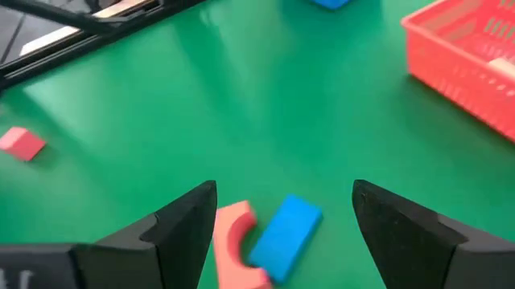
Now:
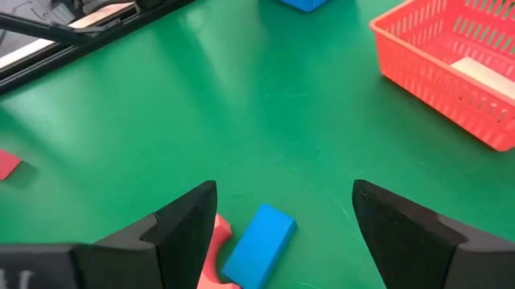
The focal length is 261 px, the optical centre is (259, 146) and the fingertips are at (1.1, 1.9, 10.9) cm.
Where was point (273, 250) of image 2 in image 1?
[301, 238]
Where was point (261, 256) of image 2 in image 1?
[288, 244]
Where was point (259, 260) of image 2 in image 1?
[286, 248]
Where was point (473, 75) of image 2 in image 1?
[511, 74]
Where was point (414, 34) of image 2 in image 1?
[445, 33]
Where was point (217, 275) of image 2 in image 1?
[243, 261]
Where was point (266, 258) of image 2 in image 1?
[293, 246]
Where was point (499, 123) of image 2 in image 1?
out of view
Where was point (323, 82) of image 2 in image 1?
[347, 79]
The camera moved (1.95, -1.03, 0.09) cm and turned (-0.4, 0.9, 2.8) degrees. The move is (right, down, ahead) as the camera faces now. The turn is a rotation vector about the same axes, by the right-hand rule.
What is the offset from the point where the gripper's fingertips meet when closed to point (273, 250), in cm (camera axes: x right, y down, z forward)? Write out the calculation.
Same point in image 1: (301, 238)
Lens distortion: small
With the camera's turn undone = (301, 238) rotated by (0.4, -0.9, -2.8) degrees = (301, 234)
Disparity in x = 301 − 273 = 28 px
Pixels from centre = 301 − 259 = 42 px
Depth = (focal length × move right − pixels from centre × move ahead) / disparity = (261 × 1.95 − 42 × 0.09) / 28 = (508.95 − 3.78) / 28 = 505.17 / 28 = 18.0 cm
Right of the camera = (x − centre x) × depth / focal length = (273 − 259) × 18.0 / 261 = 1.0 cm
Down from the camera = (y − centre y) × depth / focal length = (250 − 146) × 18.0 / 261 = 7.2 cm
Offset = (right, down, depth) − fingertips = (1.0, 7.2, 18.0) − (1.1, 1.9, 10.9) = (-0.1, 5.3, 7.1) cm
Between the fingers? no
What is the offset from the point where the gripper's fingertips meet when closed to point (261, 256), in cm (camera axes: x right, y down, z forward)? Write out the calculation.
Same point in image 1: (288, 244)
Lens distortion: small
With the camera's turn undone = (288, 244) rotated by (0.4, -0.9, -2.8) degrees = (288, 240)
Disparity in x = 288 − 261 = 27 px
Pixels from centre = 288 − 259 = 29 px
Depth = (focal length × move right − pixels from centre × move ahead) / disparity = (261 × 1.95 − 29 × 0.09) / 27 = (508.95 − 2.61) / 27 = 506.34 / 27 = 18.8 cm
Right of the camera = (x − centre x) × depth / focal length = (261 − 259) × 18.8 / 261 = 0.1 cm
Down from the camera = (y − centre y) × depth / focal length = (256 − 146) × 18.8 / 261 = 7.9 cm
Offset = (right, down, depth) − fingertips = (0.1, 7.9, 18.8) − (1.1, 1.9, 10.9) = (-1.0, 6.0, 7.9) cm
Between the fingers? no
